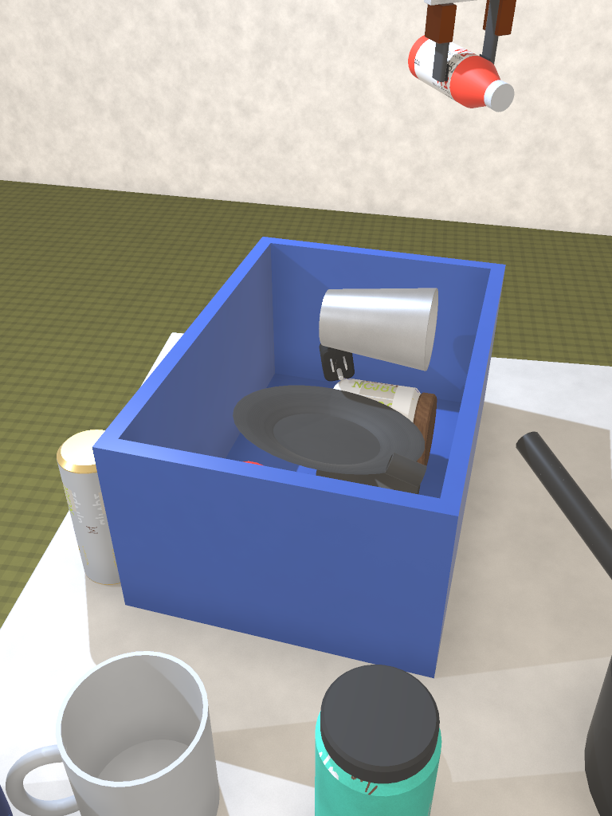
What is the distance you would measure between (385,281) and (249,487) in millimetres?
368

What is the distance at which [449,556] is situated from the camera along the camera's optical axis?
0.522 metres

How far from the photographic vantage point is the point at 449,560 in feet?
1.721

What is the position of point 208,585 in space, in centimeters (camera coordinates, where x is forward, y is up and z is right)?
(61.2, -13.8, -7.6)

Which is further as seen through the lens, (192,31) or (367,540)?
(192,31)

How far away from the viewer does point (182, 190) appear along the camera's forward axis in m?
3.117

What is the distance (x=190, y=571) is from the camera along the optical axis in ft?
1.999

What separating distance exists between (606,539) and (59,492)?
1371 mm

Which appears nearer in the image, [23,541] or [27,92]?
[23,541]

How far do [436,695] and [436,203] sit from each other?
2533 mm

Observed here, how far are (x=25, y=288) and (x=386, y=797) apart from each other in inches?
93.18

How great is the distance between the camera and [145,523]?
59.1cm

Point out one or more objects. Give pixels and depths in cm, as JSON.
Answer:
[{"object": "mug", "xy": [129, 742], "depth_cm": 54.8}, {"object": "plug", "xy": [336, 363], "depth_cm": 76.6}]

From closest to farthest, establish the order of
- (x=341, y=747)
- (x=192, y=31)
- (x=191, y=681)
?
(x=341, y=747) → (x=191, y=681) → (x=192, y=31)

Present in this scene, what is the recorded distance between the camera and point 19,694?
590mm

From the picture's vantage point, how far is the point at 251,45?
107.72 inches

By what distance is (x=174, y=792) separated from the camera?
451 millimetres

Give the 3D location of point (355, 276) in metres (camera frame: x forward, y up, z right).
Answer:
(0.835, 0.140, 0.052)
